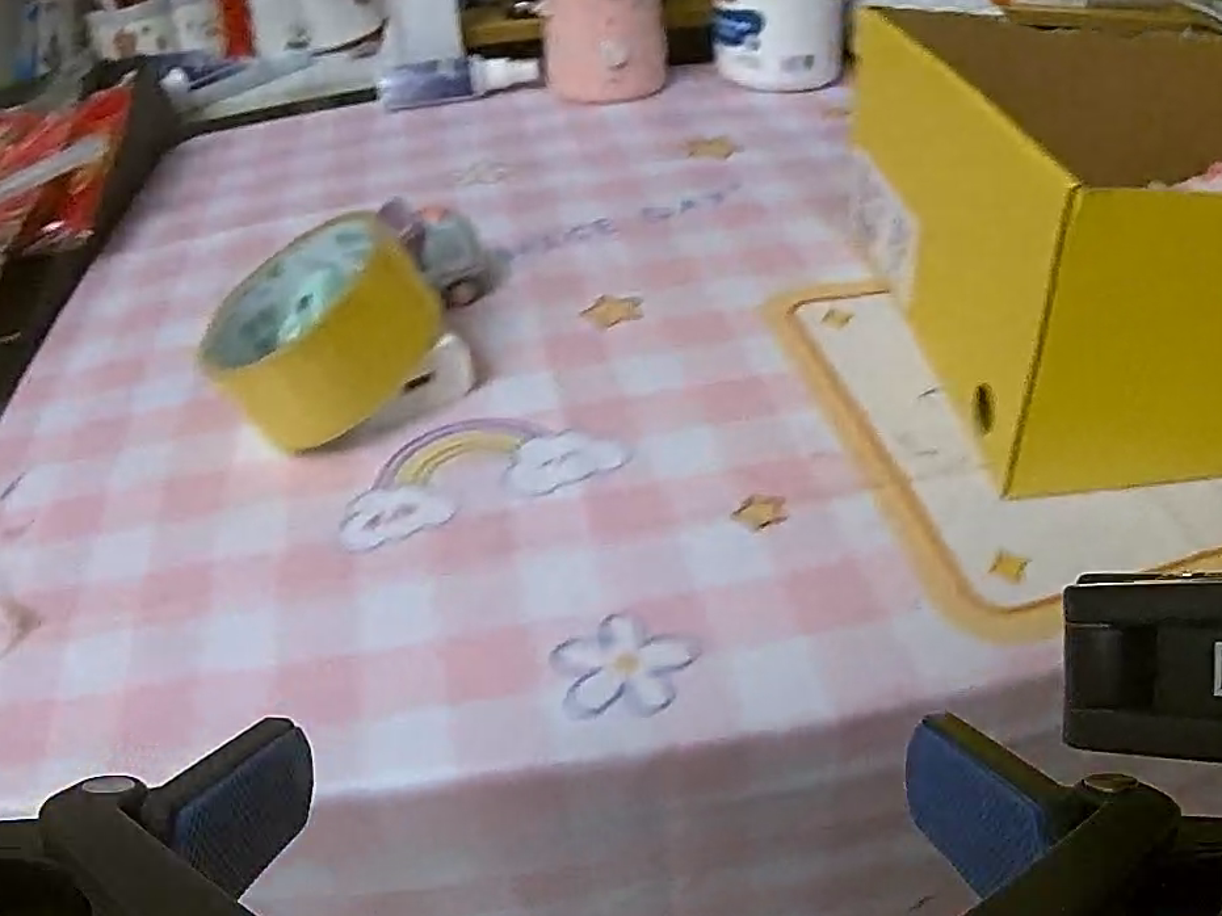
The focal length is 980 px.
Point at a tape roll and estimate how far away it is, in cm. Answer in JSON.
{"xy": [335, 322], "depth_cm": 32.8}
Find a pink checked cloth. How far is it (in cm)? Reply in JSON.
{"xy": [605, 719], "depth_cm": 26.6}
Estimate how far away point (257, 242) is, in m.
0.514
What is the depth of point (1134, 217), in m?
0.248
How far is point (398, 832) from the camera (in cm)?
26.0
